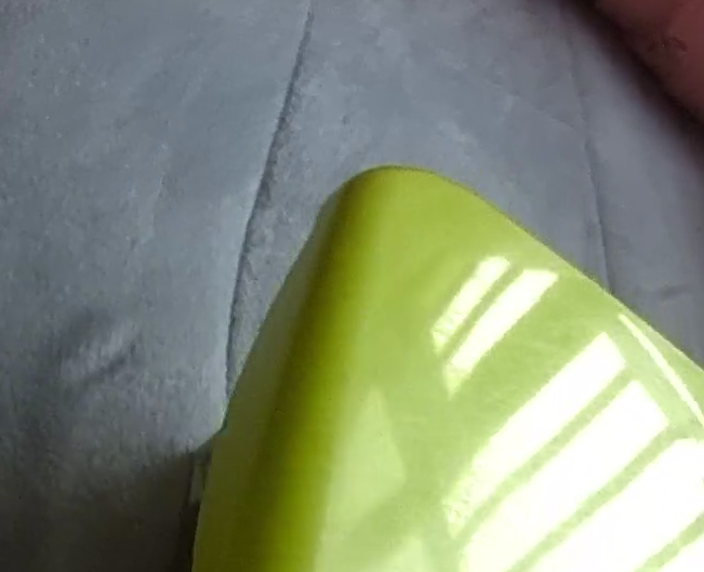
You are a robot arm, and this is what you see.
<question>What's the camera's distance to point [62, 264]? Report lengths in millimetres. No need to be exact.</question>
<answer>From where the picture was taken, point [62, 264] is about 297 millimetres away.</answer>
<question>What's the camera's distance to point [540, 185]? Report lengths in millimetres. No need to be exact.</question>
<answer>From where the picture was taken, point [540, 185] is about 578 millimetres away.</answer>
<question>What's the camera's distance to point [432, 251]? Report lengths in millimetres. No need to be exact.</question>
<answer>From where the picture was taken, point [432, 251] is about 160 millimetres away.</answer>
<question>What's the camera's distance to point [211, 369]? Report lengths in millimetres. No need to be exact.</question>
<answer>From where the picture was taken, point [211, 369] is about 321 millimetres away.</answer>
